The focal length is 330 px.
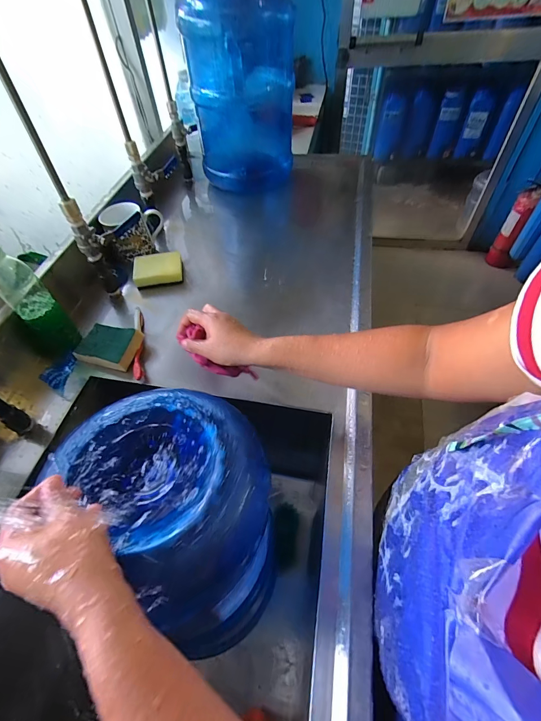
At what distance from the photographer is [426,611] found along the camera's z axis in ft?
0.764

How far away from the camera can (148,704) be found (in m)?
0.193

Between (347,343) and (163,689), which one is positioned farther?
(347,343)

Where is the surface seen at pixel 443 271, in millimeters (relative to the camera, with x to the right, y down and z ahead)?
(1034, -534, 2006)

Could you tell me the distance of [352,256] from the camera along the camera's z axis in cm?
73.6

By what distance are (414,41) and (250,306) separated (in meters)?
1.424

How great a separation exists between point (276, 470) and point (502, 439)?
61.5 centimetres

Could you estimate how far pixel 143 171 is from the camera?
0.709 metres

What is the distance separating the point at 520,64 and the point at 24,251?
6.306ft

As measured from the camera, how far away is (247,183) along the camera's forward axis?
34.53 inches

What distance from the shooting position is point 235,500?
13.14 inches

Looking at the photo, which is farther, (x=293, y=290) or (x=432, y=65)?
(x=432, y=65)

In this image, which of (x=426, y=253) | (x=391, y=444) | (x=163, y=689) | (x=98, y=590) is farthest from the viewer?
(x=426, y=253)

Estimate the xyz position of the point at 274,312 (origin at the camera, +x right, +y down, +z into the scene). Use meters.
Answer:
(0.008, -0.096, 0.658)

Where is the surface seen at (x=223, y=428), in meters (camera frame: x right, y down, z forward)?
(-0.054, 0.078, 0.384)

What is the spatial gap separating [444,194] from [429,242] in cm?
61.5

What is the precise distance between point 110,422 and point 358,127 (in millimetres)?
2587

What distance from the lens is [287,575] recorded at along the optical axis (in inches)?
27.18

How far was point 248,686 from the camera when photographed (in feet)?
1.916

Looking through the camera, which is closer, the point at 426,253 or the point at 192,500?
the point at 192,500

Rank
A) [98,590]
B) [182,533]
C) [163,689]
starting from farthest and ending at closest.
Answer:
[182,533], [98,590], [163,689]

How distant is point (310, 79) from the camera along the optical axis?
1.415 m

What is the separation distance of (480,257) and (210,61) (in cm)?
185.1
